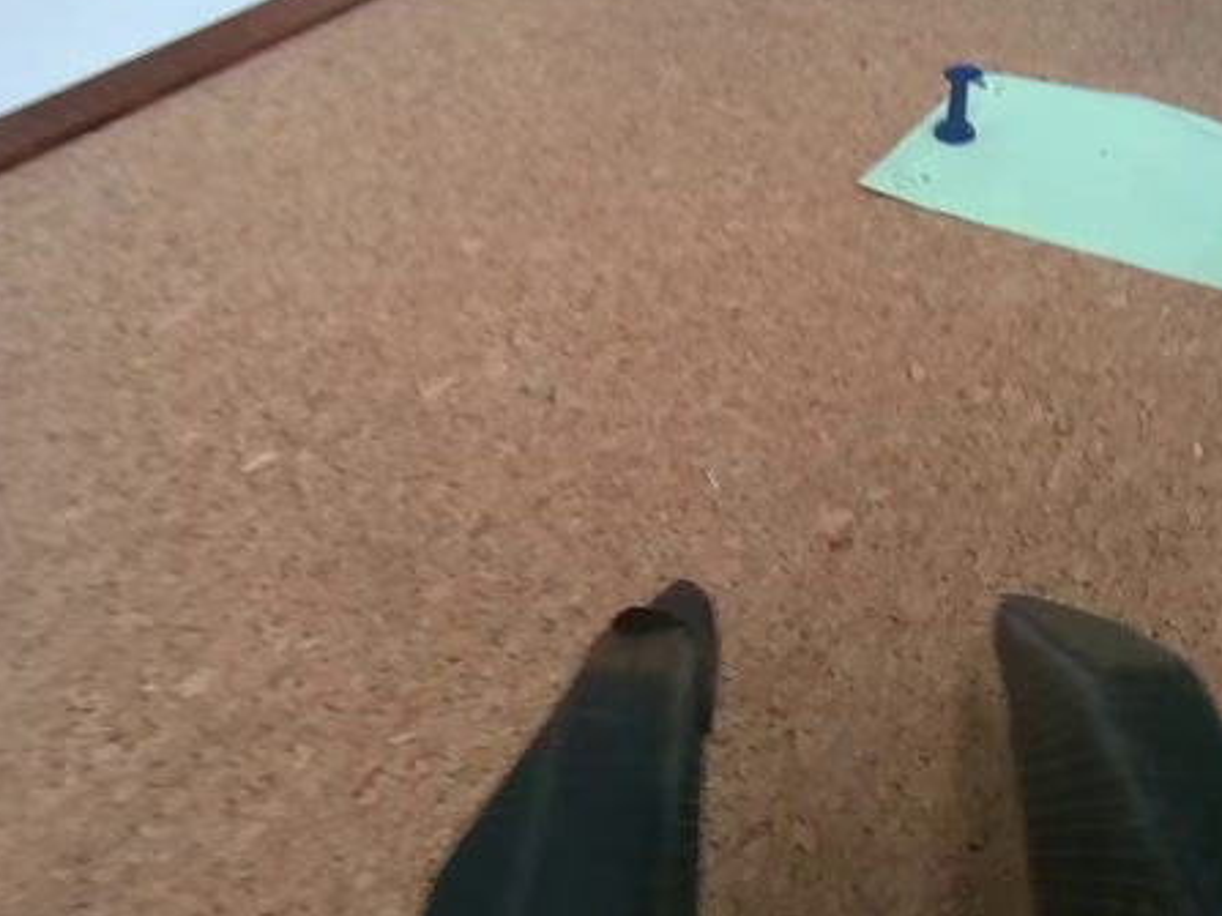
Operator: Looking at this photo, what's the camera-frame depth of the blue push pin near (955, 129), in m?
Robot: 0.197 metres.
